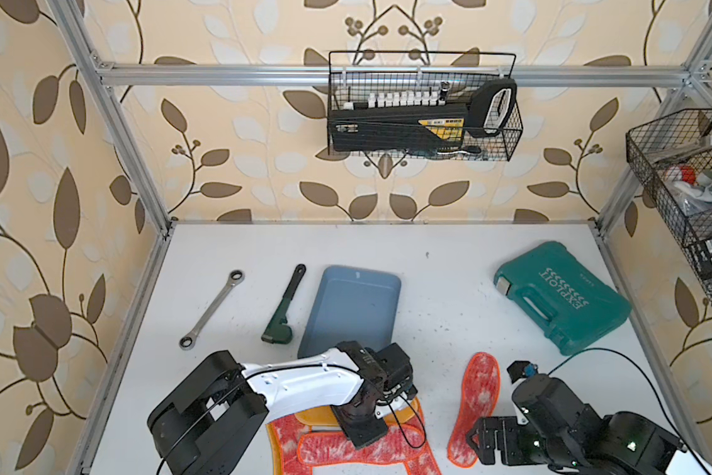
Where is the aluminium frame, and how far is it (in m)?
(154, 211), 1.206 m
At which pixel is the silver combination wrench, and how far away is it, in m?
(187, 343), 1.002 m
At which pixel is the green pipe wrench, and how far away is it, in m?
(279, 331), 1.011 m
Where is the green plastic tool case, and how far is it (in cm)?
(578, 310), 99.9 cm
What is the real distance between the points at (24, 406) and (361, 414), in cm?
56.3
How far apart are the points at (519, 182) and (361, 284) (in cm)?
47.6
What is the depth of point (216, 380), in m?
0.490
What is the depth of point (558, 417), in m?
0.561
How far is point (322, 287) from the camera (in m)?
1.064
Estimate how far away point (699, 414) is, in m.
0.943
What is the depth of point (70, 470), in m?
0.891
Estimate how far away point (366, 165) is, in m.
1.121
